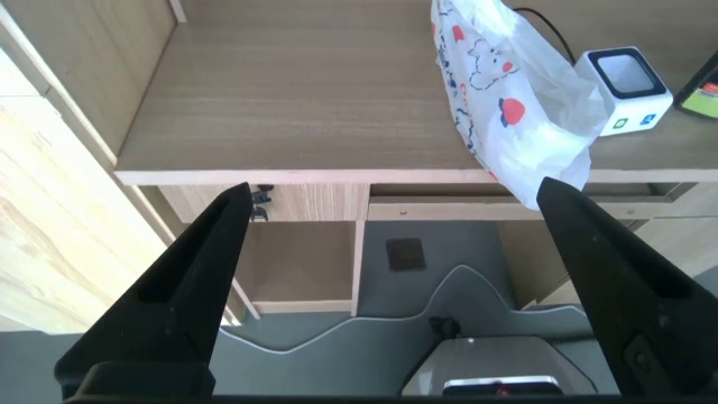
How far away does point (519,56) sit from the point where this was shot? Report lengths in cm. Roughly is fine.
~53 centimeters

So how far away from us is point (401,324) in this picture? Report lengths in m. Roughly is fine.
~0.99 meters

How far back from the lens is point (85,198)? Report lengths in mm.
~454 millimeters

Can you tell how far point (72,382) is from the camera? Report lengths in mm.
~66 millimeters

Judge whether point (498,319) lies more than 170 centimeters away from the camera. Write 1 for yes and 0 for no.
0

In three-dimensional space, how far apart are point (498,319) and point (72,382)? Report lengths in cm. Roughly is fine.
~108 centimeters

